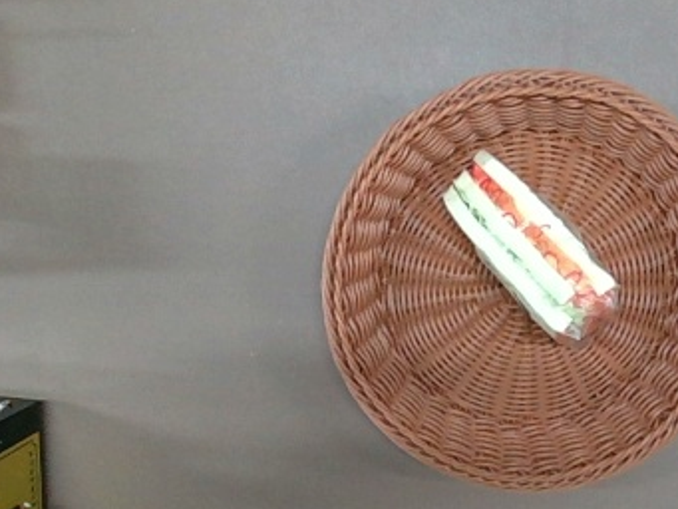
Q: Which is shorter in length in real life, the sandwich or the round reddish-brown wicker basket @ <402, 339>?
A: sandwich
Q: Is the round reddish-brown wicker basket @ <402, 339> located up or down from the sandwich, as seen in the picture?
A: down
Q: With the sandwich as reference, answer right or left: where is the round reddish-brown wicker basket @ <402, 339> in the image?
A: left
